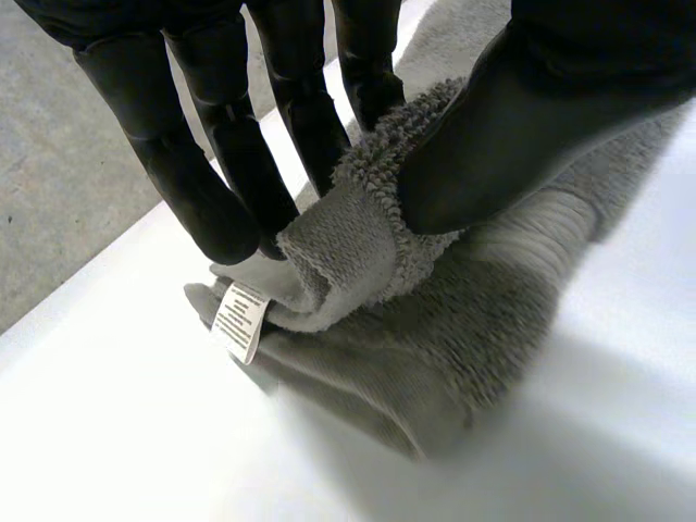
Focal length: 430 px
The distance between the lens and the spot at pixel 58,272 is 57.8 centimetres.
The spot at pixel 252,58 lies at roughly 66.2 centimetres from the camera.
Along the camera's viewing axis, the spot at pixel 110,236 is 60.4 centimetres out.
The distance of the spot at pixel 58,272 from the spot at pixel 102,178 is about 14.1 centimetres.
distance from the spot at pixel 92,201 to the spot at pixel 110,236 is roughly 5.3 centimetres
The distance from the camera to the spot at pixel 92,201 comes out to 58.3 centimetres.
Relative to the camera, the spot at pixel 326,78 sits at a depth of 67.1 centimetres.
